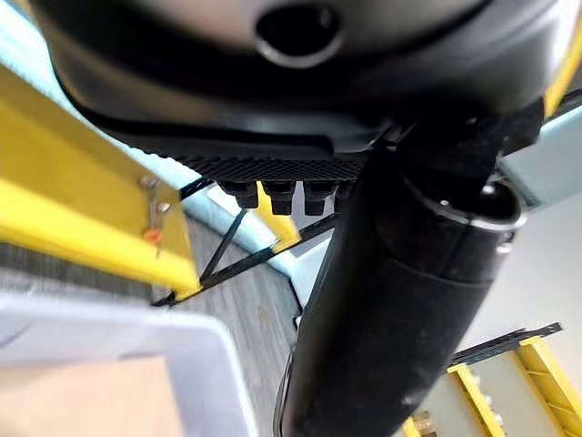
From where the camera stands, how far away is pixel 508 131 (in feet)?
0.183

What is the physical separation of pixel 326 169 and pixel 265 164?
0.71 inches

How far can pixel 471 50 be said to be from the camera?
4.5cm

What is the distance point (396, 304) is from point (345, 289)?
0.042ft

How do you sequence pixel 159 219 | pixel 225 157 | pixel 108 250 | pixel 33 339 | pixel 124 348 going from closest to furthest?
pixel 225 157 → pixel 33 339 → pixel 124 348 → pixel 108 250 → pixel 159 219

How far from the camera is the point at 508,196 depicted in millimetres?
60

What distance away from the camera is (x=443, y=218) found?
0.054 meters

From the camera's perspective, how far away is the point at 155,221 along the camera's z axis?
0.825 meters

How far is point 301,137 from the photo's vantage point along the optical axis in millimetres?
60

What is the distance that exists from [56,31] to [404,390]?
0.105 meters

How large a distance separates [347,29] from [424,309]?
5.7cm

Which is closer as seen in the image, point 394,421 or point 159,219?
point 394,421

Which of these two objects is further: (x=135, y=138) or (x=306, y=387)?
(x=306, y=387)

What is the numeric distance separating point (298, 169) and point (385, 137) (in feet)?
0.099

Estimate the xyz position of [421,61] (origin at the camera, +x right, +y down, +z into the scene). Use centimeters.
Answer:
(2.0, -2.9, 4.6)

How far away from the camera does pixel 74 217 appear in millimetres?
587

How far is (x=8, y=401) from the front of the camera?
219 mm

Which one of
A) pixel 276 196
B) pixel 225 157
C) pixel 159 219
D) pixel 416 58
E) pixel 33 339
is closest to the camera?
pixel 416 58

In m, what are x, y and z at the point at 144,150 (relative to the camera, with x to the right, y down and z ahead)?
(-0.039, -0.020, 0.068)

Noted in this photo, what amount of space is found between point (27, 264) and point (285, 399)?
79.8 cm

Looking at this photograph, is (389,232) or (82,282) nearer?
(389,232)

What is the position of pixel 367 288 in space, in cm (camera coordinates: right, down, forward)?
(1.5, 1.3, 6.6)

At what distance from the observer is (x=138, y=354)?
0.353 meters
